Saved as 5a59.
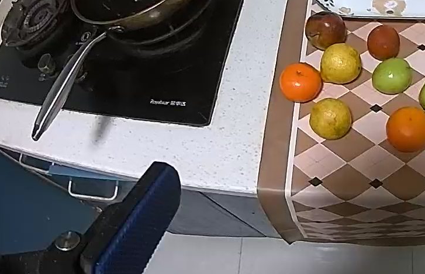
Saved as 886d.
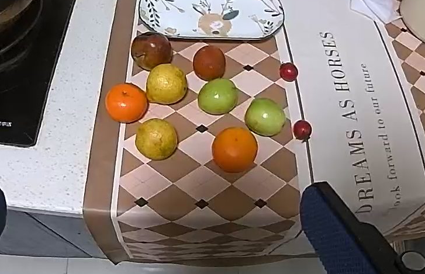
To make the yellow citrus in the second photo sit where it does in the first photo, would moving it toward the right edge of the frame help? yes
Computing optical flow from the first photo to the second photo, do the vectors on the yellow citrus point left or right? left
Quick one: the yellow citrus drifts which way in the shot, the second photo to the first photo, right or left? right
